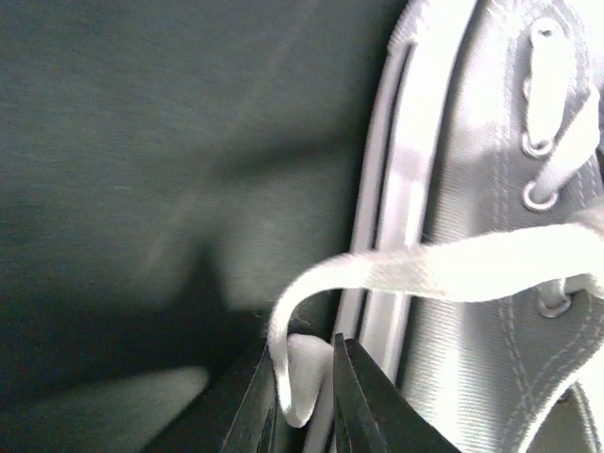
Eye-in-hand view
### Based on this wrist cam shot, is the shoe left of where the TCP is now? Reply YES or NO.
NO

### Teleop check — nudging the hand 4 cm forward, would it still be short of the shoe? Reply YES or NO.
NO

